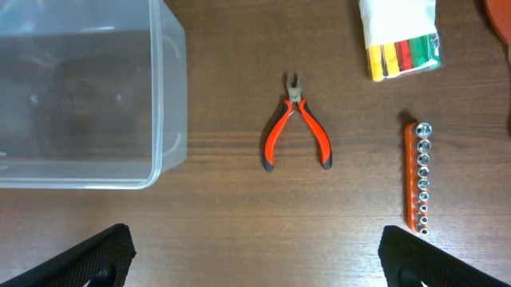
> If a right-to-left scan line sweeps across the photo, does it pass the gripper after or before the pliers at pixel (297, 100)?
after
> Would pushing the pliers at pixel (297, 100) toward the gripper mean moving it rightward in the camera's view?
no
> From which side should air be blown at the container at pixel (93, 52) to move it toward the photo's middle, left or right?
left
